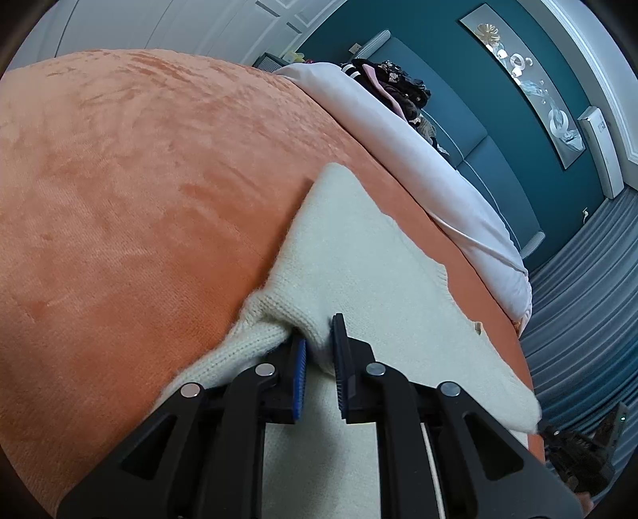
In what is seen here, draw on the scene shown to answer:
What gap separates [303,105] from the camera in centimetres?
45.5

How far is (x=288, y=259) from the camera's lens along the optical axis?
137mm

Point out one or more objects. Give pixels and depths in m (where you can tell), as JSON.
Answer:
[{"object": "grey-blue pleated curtain", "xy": [579, 299]}, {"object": "orange plush bedspread", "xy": [140, 180], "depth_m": 0.113}]

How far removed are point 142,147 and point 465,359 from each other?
381 mm

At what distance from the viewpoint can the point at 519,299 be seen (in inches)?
38.94

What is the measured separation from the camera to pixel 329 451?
3.78 inches

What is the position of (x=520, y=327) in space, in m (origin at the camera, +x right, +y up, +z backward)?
(1.192, -0.404, -1.047)

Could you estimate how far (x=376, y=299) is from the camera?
0.580 feet

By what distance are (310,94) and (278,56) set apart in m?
1.19

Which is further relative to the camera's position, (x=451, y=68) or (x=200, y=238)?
(x=451, y=68)

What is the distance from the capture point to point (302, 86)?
644mm

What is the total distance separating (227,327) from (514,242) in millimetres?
2133

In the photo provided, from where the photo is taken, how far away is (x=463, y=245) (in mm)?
808

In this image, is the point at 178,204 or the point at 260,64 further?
the point at 260,64

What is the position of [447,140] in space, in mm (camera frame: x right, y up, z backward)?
(868, 805, -1366)

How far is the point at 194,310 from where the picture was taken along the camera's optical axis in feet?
0.34

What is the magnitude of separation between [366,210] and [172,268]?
0.681 feet

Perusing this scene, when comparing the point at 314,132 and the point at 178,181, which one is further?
the point at 314,132
